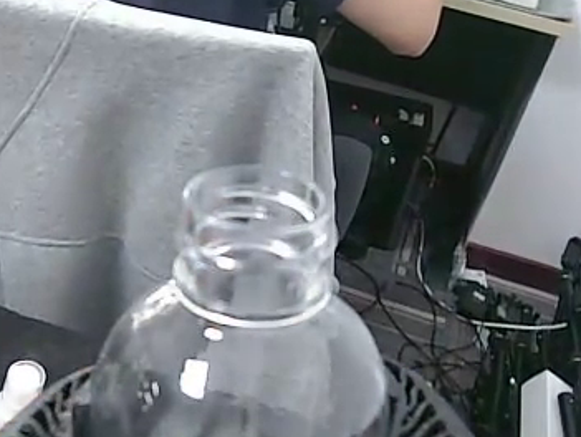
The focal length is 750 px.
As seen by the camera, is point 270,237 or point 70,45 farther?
point 70,45

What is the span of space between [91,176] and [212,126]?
138mm

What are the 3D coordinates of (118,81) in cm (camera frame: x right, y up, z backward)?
(-15.2, 12.1, -66.2)

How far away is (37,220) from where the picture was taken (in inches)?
29.34

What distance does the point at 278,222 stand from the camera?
0.11 meters

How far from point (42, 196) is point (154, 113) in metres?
0.16

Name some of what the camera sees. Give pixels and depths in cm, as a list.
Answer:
- grey garment [33, 144]: 71.2 cm
- held bottle [249, 343]: 10.9 cm

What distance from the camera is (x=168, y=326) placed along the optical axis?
112mm

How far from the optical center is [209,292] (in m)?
0.11

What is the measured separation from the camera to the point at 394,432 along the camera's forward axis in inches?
4.41

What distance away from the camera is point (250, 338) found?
0.11m

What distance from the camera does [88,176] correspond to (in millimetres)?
714

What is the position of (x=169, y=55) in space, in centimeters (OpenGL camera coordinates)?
(-10.2, 13.7, -63.5)

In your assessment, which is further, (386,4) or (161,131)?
(386,4)

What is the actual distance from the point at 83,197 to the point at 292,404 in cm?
65.1

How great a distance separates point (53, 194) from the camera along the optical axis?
0.73m

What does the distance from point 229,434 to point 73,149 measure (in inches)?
25.04

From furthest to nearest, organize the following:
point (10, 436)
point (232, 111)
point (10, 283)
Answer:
point (10, 283), point (232, 111), point (10, 436)
